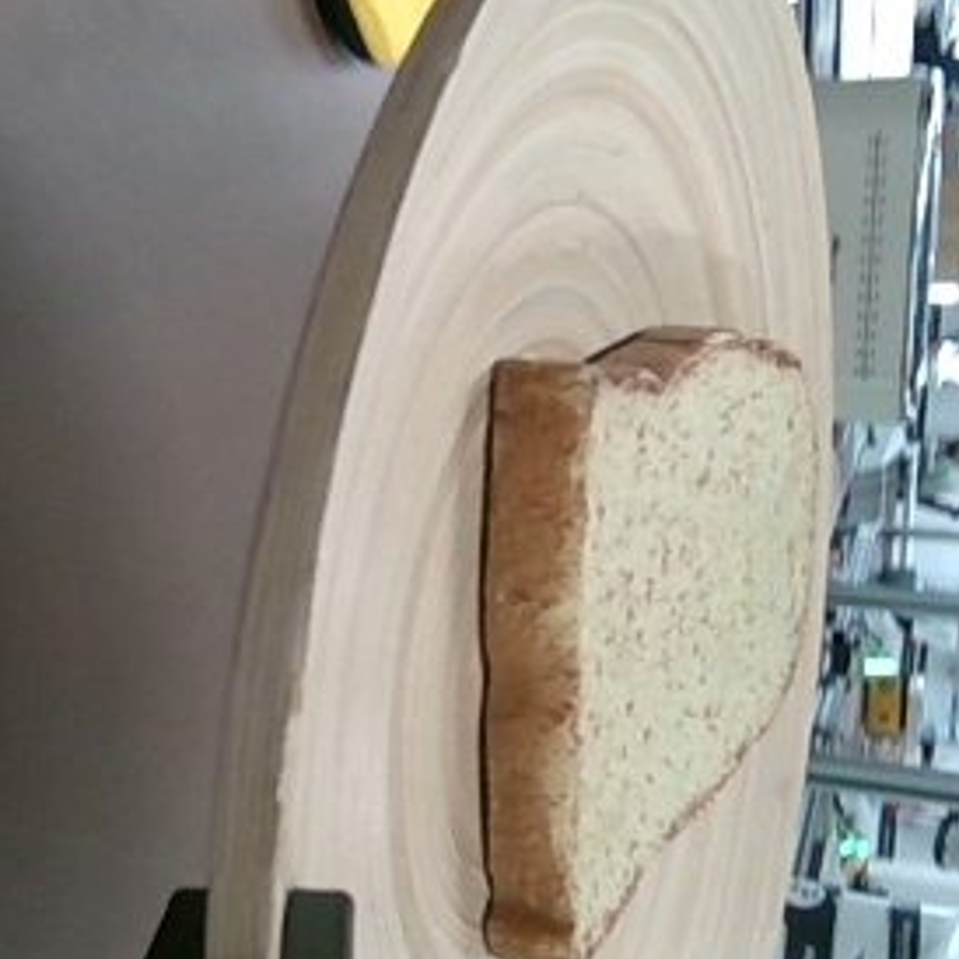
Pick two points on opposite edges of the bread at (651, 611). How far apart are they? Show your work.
Physical size ≈ 10.7 cm
Endpoints: (651, 334), (651, 862)
Size in pixels = 862 − 334 = 528 px
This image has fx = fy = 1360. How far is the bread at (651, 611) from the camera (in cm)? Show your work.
Depth = focal length × physical size ÷ size in pixels = 1360 × 10.7 ÷ 528 = 27.6 cm
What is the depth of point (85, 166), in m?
0.342
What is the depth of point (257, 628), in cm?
13.6
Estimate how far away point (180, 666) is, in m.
0.401
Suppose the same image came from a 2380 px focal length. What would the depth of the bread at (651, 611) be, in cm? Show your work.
Depth = focal length × physical size ÷ size in pixels = 2380 × 10.7 ÷ 528 = 48.2 cm
